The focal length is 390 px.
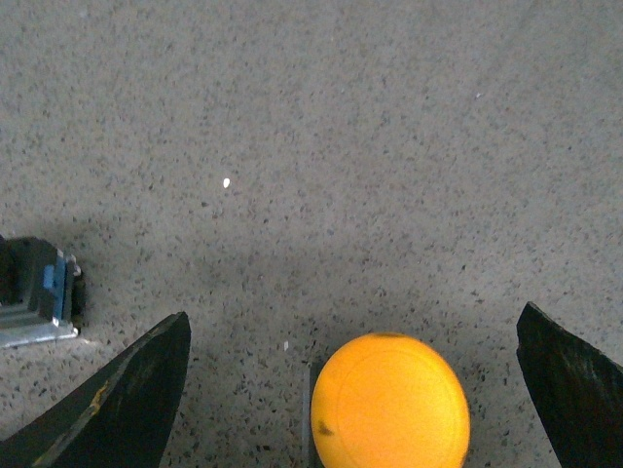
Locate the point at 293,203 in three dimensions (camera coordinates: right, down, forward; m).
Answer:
(-0.009, -0.019, 0.198)

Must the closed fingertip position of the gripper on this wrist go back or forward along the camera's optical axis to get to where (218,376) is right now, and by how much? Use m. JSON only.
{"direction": "forward", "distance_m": 0.053}

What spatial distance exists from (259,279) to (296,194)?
5.0cm

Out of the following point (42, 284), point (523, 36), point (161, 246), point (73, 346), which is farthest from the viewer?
point (523, 36)

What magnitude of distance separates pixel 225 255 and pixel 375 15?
223 mm

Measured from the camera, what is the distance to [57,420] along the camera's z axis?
0.064 meters

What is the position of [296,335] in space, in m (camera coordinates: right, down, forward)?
(-0.006, 0.041, 0.167)

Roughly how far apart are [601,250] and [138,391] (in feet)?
0.774

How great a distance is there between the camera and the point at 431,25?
29.1 cm

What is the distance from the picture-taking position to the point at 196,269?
17.3cm

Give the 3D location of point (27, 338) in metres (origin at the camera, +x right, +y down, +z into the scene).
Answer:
(-0.104, 0.036, 0.142)

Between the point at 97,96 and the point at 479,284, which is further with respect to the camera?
the point at 97,96

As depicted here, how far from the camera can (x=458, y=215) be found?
0.682ft

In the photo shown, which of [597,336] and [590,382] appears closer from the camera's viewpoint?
[590,382]

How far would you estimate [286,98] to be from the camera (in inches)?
9.12

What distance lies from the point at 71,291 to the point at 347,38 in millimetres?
232

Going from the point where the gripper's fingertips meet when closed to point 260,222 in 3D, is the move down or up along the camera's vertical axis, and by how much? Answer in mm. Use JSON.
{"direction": "up", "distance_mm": 27}

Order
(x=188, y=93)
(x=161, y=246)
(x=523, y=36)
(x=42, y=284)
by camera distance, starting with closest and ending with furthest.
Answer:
(x=42, y=284)
(x=161, y=246)
(x=188, y=93)
(x=523, y=36)

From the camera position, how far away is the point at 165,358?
0.277 feet

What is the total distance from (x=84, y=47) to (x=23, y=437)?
0.784ft

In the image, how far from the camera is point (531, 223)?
0.212 metres

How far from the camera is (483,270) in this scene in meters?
0.194

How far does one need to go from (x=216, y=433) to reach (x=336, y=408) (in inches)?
3.35

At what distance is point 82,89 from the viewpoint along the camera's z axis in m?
0.213

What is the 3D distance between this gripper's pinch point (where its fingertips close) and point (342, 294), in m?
0.077

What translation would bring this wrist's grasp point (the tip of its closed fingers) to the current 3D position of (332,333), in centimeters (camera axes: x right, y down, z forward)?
(-0.1, 2.3, 6.8)

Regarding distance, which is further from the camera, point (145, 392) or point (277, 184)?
point (277, 184)
